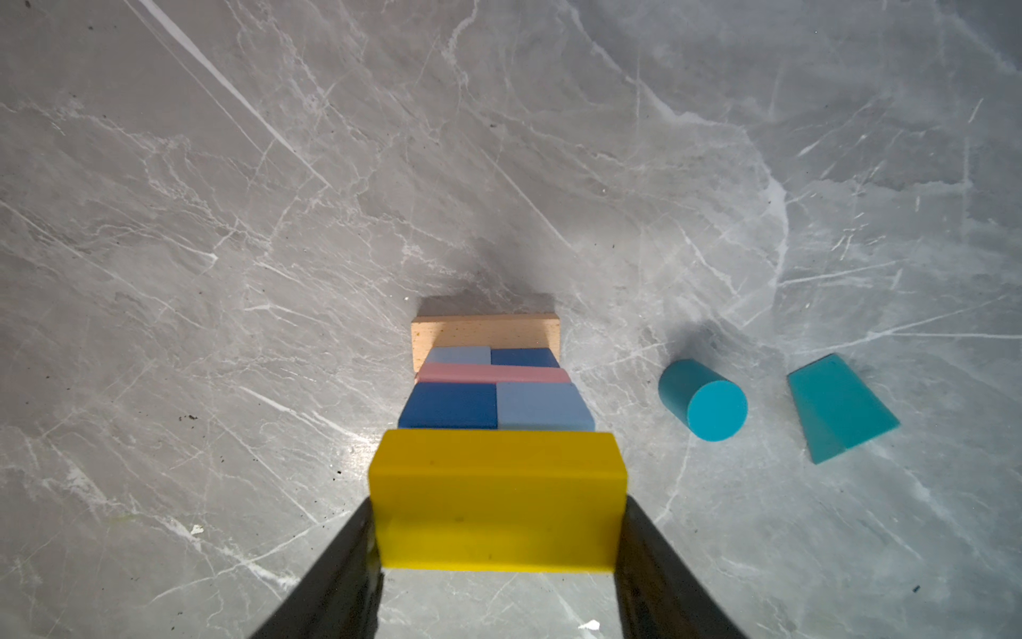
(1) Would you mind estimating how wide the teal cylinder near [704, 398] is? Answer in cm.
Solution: 2.8 centimetres
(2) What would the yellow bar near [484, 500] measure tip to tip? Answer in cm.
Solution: 5.9 centimetres
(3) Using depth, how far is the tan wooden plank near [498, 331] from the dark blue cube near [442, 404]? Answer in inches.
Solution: 2.6 inches
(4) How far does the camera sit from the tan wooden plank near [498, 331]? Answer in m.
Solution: 0.180 metres
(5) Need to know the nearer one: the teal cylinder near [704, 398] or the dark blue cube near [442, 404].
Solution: the dark blue cube
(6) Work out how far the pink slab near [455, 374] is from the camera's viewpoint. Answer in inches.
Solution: 5.5 inches
